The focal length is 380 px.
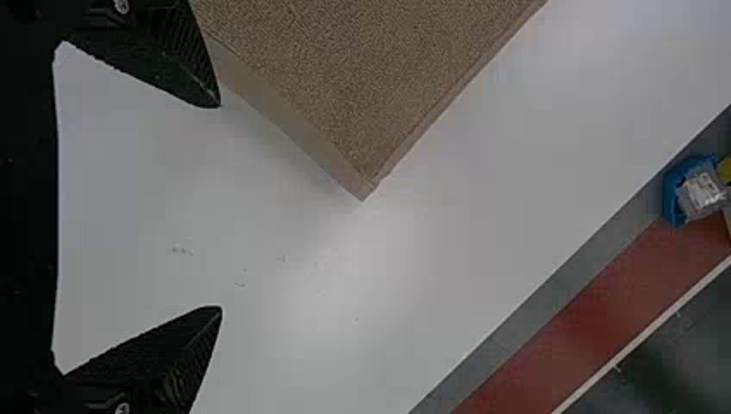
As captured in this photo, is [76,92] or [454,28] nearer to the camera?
[76,92]

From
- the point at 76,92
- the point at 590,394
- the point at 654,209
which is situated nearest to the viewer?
the point at 76,92

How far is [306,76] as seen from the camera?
22.4 centimetres

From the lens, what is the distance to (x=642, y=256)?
1950 millimetres

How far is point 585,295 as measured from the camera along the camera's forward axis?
6.366 ft

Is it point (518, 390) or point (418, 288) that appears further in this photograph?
point (518, 390)

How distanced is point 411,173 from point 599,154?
0.637 ft

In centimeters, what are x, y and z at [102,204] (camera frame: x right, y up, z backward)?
(-16.4, 0.1, -22.7)

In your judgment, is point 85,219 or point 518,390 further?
point 518,390

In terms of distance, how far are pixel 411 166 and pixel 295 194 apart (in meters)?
0.090

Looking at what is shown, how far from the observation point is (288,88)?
0.223 m

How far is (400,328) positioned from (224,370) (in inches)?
6.38

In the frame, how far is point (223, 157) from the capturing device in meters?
0.239

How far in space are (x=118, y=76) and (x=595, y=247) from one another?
2.002 meters

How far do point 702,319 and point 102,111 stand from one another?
3.473 metres

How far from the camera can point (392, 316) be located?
35.4 cm

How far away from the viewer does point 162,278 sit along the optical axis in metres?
0.261

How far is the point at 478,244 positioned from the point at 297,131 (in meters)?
0.206

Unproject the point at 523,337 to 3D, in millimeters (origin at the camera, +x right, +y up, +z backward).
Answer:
(782, -678, -1915)

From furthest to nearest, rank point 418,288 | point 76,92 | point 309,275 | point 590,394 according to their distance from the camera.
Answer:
point 590,394 > point 418,288 > point 309,275 > point 76,92

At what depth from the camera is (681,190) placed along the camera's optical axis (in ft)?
5.414

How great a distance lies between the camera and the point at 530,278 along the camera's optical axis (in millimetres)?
398

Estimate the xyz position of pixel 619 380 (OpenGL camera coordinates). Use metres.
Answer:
(1.705, -1.200, -2.542)
